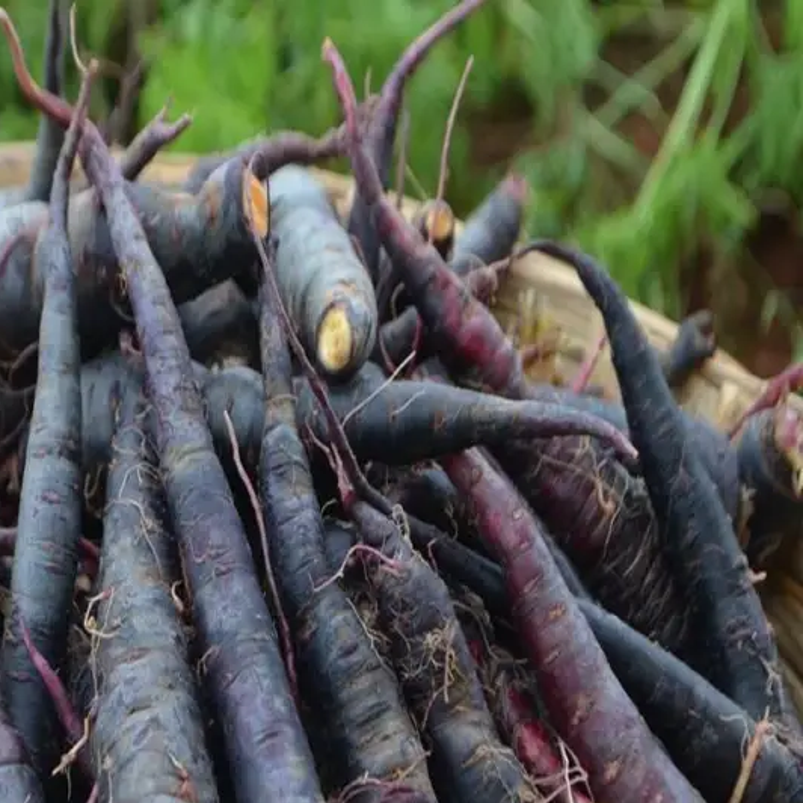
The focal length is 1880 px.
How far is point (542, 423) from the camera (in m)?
0.527
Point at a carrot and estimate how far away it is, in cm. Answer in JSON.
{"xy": [246, 695], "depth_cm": 47.8}
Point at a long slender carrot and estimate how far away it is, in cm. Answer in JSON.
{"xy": [625, 750], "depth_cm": 50.6}
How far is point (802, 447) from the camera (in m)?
0.586
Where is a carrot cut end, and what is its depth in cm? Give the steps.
Location: (334, 340)
Endpoints: (332, 373), (335, 305)
Span in the image = √((335 - 332)² + (373 - 305)²) = 68 px
True span ≈ 1.9 cm
Distance = focal length × true span / span in the image = 1880 × 1.9 / 68 = 52.5 cm
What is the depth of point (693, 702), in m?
0.527
